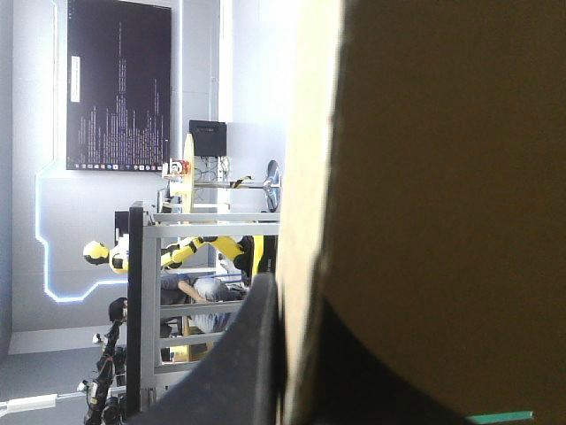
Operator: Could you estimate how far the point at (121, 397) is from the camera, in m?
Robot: 1.847 m.
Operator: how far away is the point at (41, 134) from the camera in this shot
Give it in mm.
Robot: 4523 mm.
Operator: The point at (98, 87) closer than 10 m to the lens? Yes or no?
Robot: Yes.
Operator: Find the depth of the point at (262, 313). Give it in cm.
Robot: 9.3 cm.
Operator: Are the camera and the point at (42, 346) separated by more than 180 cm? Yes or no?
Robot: Yes.
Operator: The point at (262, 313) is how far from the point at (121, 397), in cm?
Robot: 205.2 cm.
